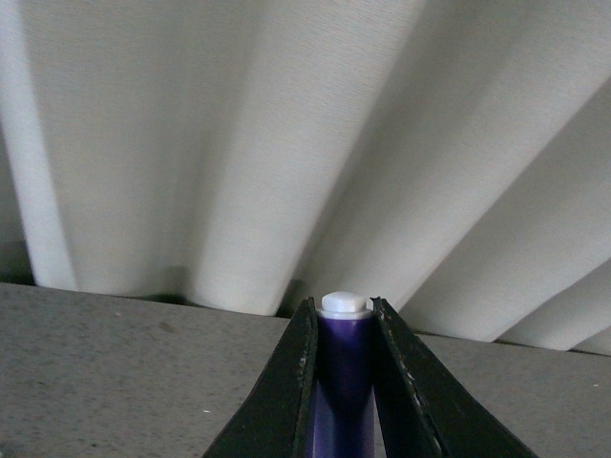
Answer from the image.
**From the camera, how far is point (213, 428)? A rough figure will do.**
About 12 inches

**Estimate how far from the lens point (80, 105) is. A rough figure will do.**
About 9 inches

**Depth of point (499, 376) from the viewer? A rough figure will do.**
About 18 inches

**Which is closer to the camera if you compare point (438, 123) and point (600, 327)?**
Point (438, 123)

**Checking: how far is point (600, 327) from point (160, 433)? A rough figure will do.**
About 21 inches

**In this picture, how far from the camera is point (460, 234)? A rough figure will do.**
About 12 inches

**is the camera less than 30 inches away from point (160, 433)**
Yes

